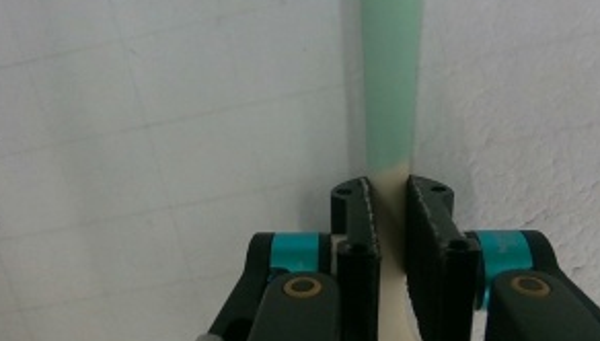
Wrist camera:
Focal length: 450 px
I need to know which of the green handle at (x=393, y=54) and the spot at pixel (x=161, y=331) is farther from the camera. spot at pixel (x=161, y=331)
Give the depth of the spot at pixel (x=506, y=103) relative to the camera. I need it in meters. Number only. 0.097
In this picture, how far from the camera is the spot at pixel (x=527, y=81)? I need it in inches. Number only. 3.8
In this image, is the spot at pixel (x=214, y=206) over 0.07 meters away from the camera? Yes.
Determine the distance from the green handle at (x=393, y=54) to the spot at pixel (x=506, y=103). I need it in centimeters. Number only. 2.8
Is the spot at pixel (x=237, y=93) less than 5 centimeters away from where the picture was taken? No.
